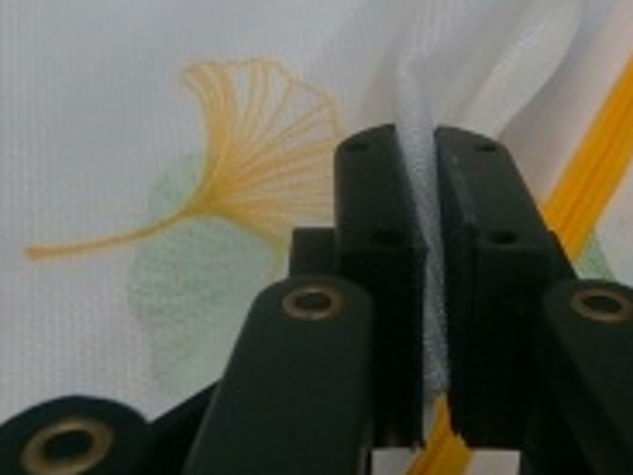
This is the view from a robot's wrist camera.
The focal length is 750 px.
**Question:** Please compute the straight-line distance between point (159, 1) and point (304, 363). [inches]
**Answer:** 4.5 inches

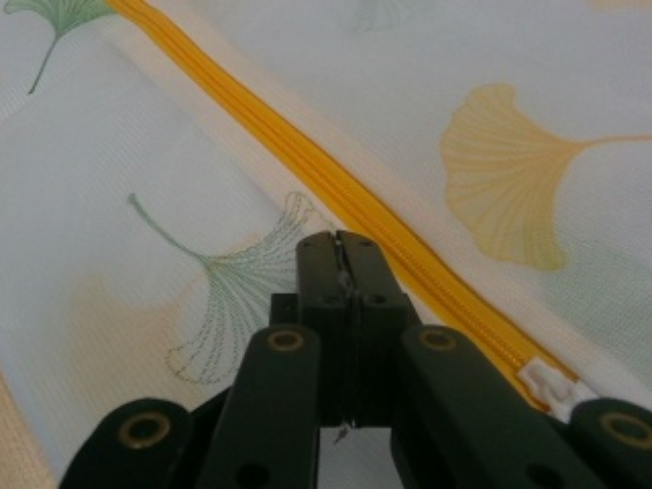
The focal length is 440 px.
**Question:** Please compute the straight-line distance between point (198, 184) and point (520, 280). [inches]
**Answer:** 3.4 inches

